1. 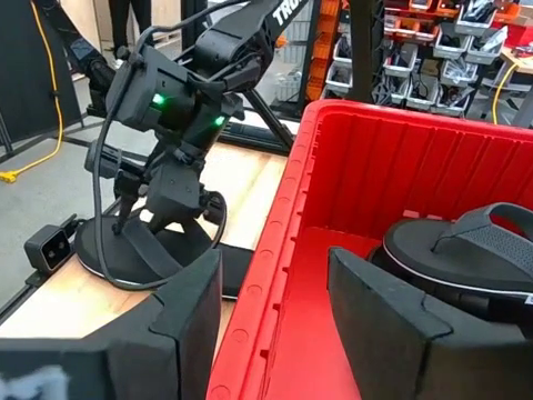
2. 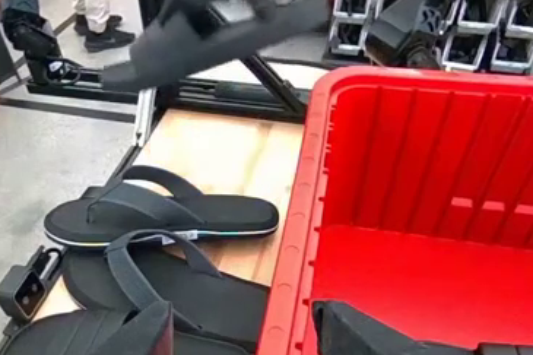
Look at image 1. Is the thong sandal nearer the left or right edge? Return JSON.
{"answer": "right"}
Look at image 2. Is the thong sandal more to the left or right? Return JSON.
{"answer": "left"}
